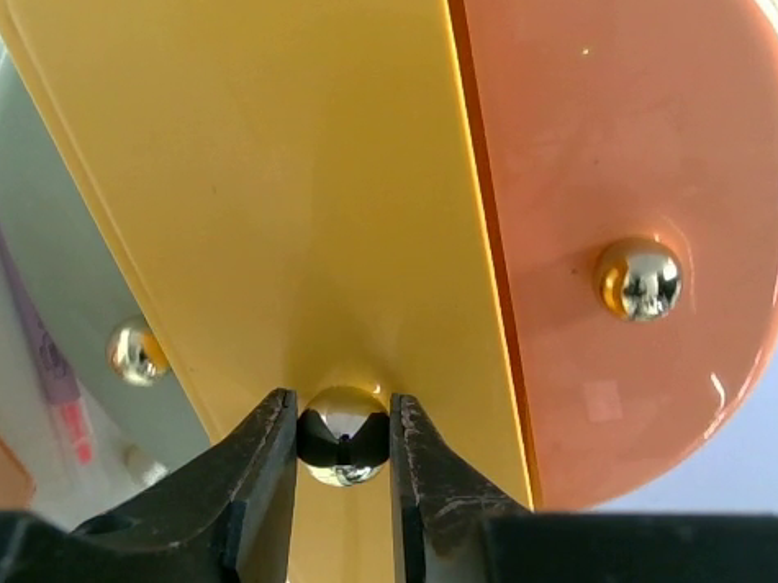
If the small gold knob at column 639, row 271 swapped spots with whatever lies at the centre of the frame, would the centre item head right or left?
right
Suppose a depth sensor's output is colored so far things are bright and near things are dark. Which of the purple pen at column 58, row 377 or the small gold knob at column 639, row 271 shows up darker?
the small gold knob
To turn away from the purple pen at column 58, row 377, should the wrist camera pan right or left?
right
On the horizontal interval spanning the centers of the small gold knob at column 639, row 271 and the purple pen at column 58, row 377, which end, left or right, is the purple pen at column 58, row 377 at?
left
